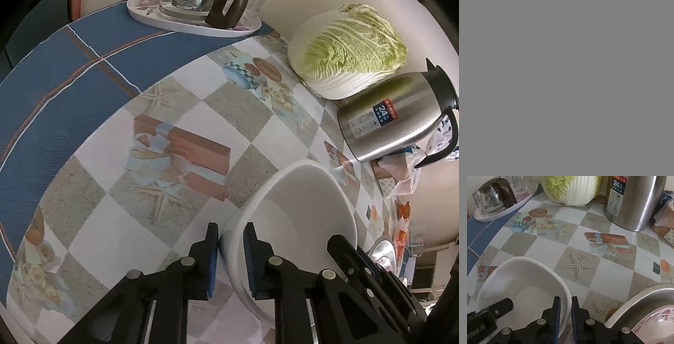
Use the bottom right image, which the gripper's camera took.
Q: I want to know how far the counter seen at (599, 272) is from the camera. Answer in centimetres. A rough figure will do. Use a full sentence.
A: The range from the camera to the counter seen at (599, 272) is 19cm.
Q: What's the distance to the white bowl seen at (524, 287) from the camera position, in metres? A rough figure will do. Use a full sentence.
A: In camera coordinates, the white bowl seen at (524, 287) has a depth of 0.16m.
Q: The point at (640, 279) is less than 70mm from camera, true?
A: no
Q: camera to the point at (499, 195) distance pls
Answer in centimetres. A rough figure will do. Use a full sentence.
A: The camera is separated from the point at (499, 195) by 25cm.
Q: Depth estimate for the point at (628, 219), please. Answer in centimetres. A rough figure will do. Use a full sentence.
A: The camera sees the point at (628, 219) at a depth of 22cm.
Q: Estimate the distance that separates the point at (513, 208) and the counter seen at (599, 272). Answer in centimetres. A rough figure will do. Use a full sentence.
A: The direct distance between the point at (513, 208) and the counter seen at (599, 272) works out to 29cm.
